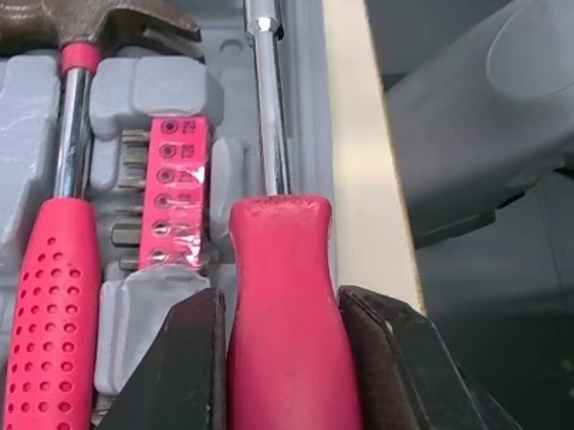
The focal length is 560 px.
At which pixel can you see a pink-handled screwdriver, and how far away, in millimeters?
[296, 406], 70 millimeters

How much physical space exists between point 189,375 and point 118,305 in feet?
0.231

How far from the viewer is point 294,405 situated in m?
0.070

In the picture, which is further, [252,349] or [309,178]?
[309,178]

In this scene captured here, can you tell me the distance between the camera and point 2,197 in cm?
14.1

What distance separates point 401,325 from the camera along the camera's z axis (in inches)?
3.09

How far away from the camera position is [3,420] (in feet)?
0.395

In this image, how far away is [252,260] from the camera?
0.088m

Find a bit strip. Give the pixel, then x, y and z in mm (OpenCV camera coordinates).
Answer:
(178, 188), at (-29, -7, 146)

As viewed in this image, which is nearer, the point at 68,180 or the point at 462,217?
the point at 68,180

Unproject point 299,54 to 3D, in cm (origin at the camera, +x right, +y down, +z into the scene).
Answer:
(0.3, -4.6, 16.3)

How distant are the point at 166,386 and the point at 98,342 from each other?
72 millimetres

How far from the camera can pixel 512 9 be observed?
292mm

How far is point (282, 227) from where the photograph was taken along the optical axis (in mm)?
92

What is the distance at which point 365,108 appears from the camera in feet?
0.606

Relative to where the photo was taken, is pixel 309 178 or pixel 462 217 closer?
pixel 309 178

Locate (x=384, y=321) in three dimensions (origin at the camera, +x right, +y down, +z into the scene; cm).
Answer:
(1.4, 1.5, 8.0)

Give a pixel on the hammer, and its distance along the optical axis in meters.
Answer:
(63, 17), 0.166 meters

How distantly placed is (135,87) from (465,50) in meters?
0.210
